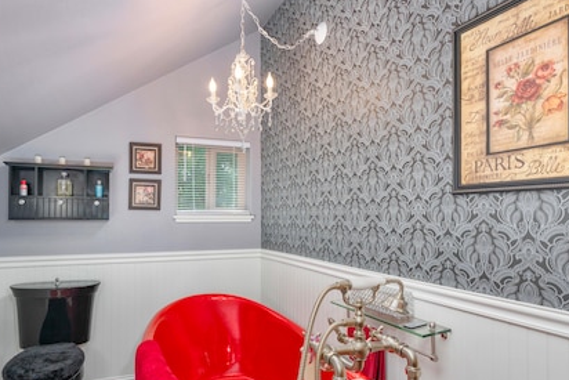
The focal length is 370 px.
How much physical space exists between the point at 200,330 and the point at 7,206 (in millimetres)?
1636

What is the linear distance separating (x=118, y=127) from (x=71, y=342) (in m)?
1.61

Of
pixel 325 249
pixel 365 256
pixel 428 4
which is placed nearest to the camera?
pixel 428 4

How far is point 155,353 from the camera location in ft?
5.58

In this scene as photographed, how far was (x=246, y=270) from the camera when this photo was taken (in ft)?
10.5

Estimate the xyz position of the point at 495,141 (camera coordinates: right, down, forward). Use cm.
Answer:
(74, -16, 137)

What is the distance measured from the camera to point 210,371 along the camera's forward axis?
2.46m

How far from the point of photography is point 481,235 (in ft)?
4.57

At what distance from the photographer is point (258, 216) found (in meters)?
3.35

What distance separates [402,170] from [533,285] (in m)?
0.73

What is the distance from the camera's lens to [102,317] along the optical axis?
271 cm

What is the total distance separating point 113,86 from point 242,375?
2184 mm

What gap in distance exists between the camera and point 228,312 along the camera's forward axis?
2.61 metres

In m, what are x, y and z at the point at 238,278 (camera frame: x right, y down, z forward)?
(-0.41, 0.79, 3.18)

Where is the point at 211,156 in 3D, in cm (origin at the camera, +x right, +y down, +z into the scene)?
(-65, -28, 330)

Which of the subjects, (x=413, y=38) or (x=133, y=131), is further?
(x=133, y=131)

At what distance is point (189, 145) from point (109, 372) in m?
1.93

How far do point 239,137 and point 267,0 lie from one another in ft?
3.52

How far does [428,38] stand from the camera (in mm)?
1669

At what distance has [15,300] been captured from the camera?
2.39 metres

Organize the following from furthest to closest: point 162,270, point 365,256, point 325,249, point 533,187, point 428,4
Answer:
1. point 162,270
2. point 325,249
3. point 365,256
4. point 428,4
5. point 533,187

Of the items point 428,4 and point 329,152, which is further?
point 329,152
